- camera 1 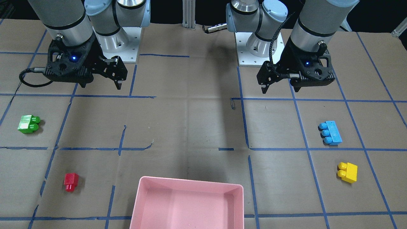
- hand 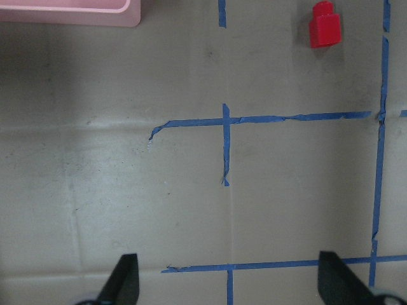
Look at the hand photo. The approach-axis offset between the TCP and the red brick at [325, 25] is 261 mm.
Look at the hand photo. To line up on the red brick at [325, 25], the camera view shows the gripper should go up.
